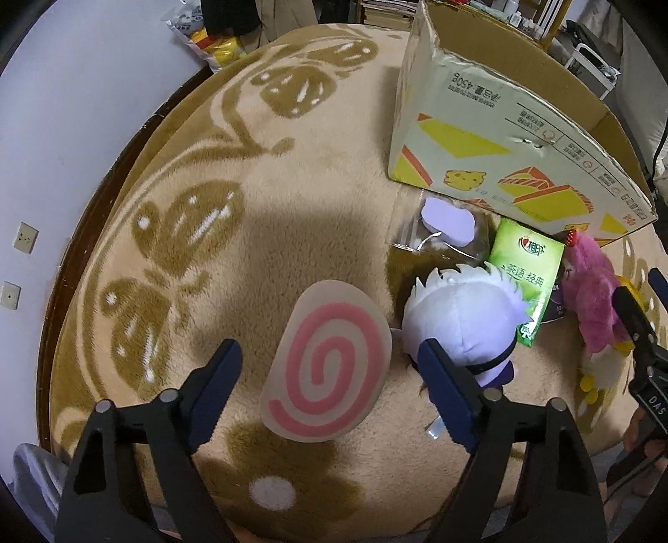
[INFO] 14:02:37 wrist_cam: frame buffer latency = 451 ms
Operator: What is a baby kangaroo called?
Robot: A joey
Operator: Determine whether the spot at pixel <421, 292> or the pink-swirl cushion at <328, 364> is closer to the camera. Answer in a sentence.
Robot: The pink-swirl cushion at <328, 364> sits closer.
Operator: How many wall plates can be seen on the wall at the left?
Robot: There are two wall plates on the wall.
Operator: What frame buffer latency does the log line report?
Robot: The log line reports a latency of 451 ms.
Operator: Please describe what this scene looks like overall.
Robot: Seen from above, a fuzzy tan blanket with brown floral patterns covers a surface beside a pale wall. Several soft toys, a green packet and an open cardboard box lie on it. Dark gripper jaws reach in from the bottom edge.
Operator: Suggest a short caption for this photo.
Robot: Plush toys and a box on a tan blanket
